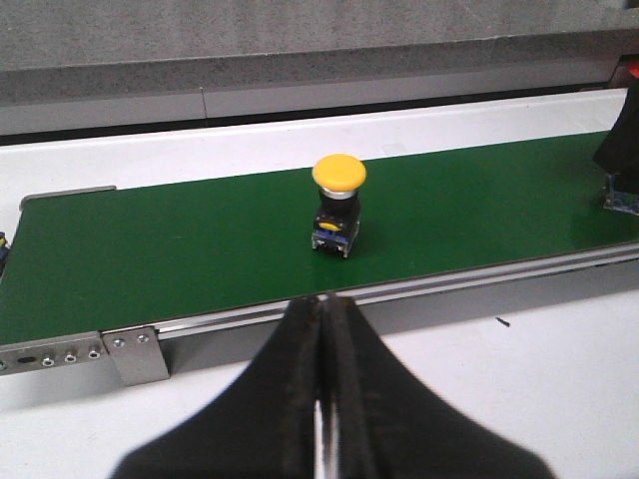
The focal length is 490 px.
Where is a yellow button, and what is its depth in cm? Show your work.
Pixel: (340, 172)
Edge pixels: (313, 172), (365, 172)
Span in pixels = 365 - 313 = 52 px
True span: about 3.7 cm
Depth = focal length * true span / span in pixels = 490 * 3.7 / 52 = 34.9 cm
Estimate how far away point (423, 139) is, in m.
0.634
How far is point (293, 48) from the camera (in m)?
0.597
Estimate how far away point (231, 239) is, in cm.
39.8
